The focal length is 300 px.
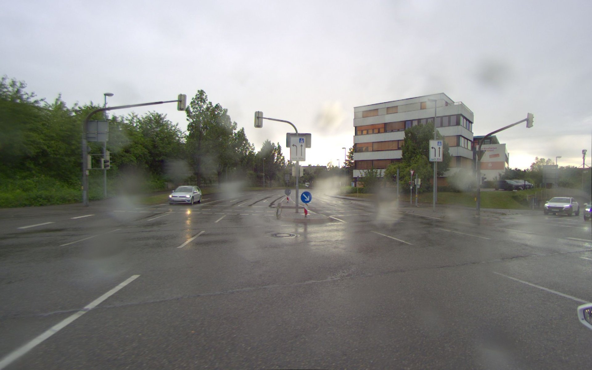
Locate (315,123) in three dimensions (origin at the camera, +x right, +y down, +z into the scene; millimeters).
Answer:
(1073, -3824, 19059)

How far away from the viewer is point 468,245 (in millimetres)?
8791

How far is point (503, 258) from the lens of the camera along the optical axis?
22.8 ft

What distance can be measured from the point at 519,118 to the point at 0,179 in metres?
33.1

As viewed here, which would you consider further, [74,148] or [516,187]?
[516,187]

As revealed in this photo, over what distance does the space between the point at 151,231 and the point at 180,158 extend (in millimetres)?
29741

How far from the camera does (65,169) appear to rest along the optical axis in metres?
23.8

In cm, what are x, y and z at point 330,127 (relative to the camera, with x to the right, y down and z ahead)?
(202, -356, 1896)

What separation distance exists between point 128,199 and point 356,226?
17805mm

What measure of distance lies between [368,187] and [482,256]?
1751 inches

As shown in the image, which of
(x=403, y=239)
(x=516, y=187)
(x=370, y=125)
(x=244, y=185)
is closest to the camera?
(x=403, y=239)

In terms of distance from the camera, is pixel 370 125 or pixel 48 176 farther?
pixel 370 125

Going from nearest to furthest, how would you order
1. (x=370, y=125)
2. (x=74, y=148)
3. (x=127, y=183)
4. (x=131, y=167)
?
(x=74, y=148)
(x=127, y=183)
(x=131, y=167)
(x=370, y=125)

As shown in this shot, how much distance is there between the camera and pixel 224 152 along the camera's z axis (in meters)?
42.5

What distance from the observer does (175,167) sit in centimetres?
4412

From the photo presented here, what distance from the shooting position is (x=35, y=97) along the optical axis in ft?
75.4

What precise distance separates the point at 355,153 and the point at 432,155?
37.1m

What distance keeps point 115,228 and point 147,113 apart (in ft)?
104

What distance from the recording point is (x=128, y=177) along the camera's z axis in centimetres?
3147

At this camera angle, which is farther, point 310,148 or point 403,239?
point 310,148

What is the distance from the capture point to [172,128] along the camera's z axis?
38806mm

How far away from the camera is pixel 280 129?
1904cm

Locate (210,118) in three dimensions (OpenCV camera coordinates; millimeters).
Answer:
(-10952, -8244, 37806)
